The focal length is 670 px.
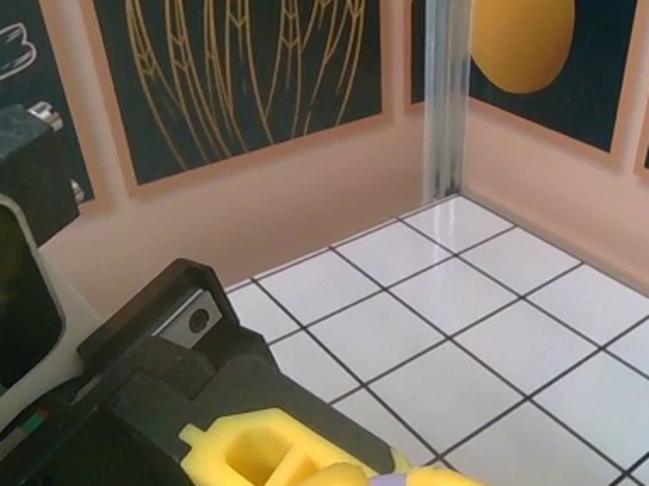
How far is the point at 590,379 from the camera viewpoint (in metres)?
0.57

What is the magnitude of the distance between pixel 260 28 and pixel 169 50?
0.10 meters

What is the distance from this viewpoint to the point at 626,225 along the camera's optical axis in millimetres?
697

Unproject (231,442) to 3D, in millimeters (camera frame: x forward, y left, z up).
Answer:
(125, 17, -37)

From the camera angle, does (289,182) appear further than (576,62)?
Yes

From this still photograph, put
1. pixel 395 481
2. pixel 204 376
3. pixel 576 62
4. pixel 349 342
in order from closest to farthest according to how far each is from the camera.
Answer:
pixel 395 481, pixel 204 376, pixel 349 342, pixel 576 62

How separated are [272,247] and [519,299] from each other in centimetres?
29.7

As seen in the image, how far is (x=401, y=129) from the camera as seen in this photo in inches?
33.71

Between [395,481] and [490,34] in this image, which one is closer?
[395,481]

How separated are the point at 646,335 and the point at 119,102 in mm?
545

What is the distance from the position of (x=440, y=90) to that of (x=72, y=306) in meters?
0.76

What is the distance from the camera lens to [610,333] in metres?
0.62

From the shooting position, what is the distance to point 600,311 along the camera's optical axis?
0.64 m

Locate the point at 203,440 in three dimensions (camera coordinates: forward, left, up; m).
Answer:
(0.125, 0.022, -0.037)

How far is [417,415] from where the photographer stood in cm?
55.2

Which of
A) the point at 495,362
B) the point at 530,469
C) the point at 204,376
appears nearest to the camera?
the point at 204,376

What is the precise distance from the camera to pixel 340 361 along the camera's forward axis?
2.015 feet

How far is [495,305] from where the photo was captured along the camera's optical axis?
2.187 ft

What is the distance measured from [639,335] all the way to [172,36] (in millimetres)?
526

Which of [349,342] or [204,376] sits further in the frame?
[349,342]

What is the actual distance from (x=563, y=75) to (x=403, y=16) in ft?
0.66

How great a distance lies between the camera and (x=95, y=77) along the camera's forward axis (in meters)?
0.63

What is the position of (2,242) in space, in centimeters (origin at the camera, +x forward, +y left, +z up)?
(9.5, 4.4, 0.0)
